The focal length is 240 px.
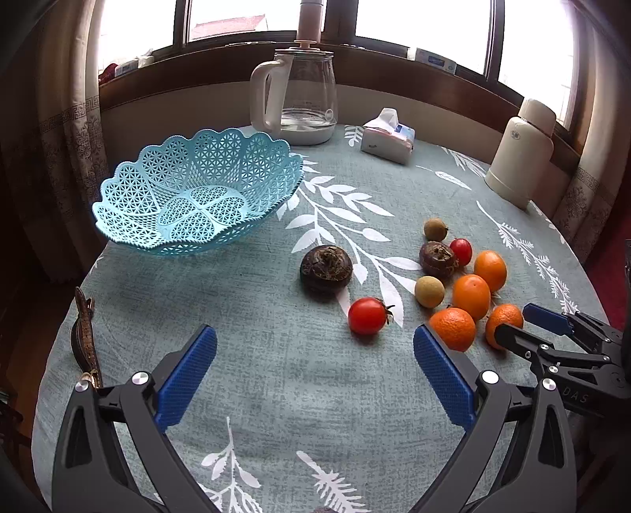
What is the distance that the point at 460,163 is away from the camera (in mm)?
468

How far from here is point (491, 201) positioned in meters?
0.344

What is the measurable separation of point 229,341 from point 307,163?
0.283 m

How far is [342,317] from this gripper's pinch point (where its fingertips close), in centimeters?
5.5

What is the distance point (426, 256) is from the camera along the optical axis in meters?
0.215

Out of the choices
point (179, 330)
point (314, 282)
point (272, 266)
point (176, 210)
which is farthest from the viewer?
point (176, 210)

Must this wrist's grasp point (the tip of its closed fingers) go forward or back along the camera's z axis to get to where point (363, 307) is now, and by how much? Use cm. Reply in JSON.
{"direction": "forward", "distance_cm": 3.3}

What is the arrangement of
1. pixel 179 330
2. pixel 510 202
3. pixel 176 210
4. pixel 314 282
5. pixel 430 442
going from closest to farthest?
pixel 430 442, pixel 179 330, pixel 314 282, pixel 176 210, pixel 510 202

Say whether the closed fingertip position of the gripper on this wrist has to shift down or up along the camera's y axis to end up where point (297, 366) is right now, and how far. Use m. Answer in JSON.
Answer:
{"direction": "down", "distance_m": 0.034}

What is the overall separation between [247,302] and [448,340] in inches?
5.80

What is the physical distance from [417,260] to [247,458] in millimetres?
225

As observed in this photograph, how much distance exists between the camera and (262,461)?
0.101m

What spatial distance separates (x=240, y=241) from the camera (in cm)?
22.6

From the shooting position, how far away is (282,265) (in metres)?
0.210

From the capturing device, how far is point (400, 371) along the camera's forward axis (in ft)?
0.484

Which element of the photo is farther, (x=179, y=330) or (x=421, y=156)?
(x=421, y=156)

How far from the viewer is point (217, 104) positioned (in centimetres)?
55.9

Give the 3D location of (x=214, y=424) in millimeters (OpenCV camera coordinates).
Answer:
(-59, 98, 112)

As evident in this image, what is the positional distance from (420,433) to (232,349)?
13.7cm

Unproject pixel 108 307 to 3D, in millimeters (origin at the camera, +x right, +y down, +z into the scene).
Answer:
(-169, 40, 144)

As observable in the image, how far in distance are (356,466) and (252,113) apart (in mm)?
453

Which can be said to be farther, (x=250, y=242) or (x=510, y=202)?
(x=510, y=202)

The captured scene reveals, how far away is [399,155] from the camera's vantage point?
39.4 centimetres

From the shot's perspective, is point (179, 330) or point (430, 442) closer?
point (430, 442)

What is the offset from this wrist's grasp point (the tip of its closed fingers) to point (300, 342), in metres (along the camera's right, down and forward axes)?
(-0.009, 0.022, 0.027)

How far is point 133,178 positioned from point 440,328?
339mm

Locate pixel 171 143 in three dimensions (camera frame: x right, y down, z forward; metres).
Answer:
(-0.184, -0.149, 0.250)
